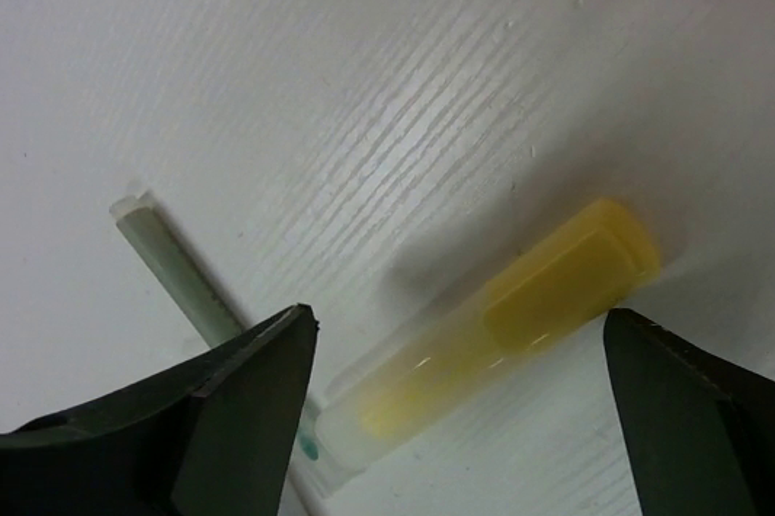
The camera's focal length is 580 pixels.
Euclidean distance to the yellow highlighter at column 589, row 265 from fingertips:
3.7 centimeters
